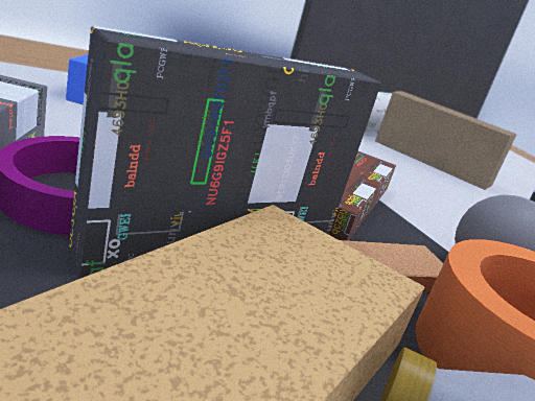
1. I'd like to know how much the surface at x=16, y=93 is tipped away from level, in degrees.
0
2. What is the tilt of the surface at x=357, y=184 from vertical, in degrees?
90
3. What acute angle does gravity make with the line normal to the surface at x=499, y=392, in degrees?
24
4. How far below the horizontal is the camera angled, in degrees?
24
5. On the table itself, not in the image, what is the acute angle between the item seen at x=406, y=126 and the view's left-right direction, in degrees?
40
